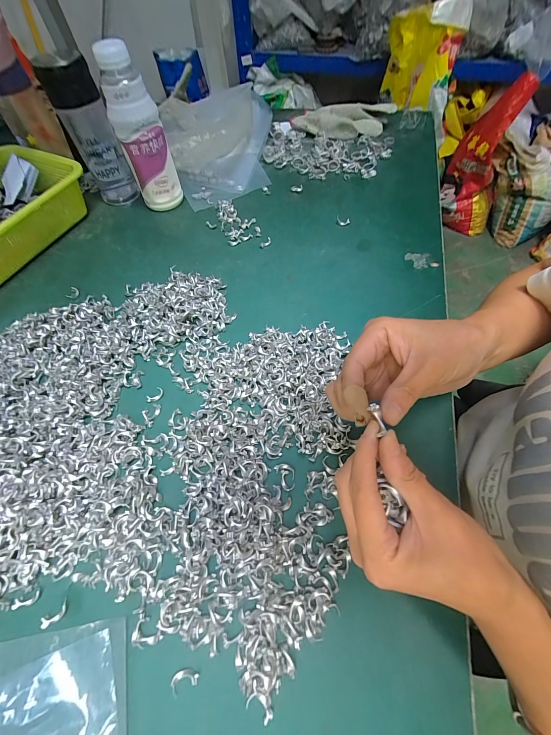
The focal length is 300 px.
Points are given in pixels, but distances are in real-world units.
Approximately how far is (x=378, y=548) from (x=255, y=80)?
1.970 metres

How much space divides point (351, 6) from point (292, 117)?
1.228 m

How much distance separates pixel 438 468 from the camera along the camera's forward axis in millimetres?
295

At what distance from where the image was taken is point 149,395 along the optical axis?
13.32 inches

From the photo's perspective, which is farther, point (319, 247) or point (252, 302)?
point (319, 247)

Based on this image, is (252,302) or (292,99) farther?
(292,99)

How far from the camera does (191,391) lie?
33.9 centimetres

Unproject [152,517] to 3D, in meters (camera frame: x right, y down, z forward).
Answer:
(-0.112, 0.136, 0.273)

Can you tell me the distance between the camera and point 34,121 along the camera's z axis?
538 millimetres

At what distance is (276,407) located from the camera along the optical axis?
0.316m

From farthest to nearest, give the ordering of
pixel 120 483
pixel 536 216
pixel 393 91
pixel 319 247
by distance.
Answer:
1. pixel 536 216
2. pixel 393 91
3. pixel 319 247
4. pixel 120 483

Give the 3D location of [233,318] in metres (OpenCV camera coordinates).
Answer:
(-0.055, -0.064, 0.390)

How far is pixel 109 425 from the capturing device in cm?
32.5

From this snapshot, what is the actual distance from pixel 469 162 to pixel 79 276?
1.670m

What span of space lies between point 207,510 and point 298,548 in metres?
0.086

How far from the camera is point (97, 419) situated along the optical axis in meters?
0.322

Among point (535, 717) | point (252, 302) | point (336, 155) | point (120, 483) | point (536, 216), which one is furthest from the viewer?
point (536, 216)

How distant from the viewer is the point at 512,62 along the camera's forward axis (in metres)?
1.271

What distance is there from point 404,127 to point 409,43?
0.891m

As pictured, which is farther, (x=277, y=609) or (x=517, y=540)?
(x=277, y=609)

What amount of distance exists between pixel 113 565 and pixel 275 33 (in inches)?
79.56

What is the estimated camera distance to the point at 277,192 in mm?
528

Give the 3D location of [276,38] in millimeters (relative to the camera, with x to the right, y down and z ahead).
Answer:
(6, -1518, 1383)
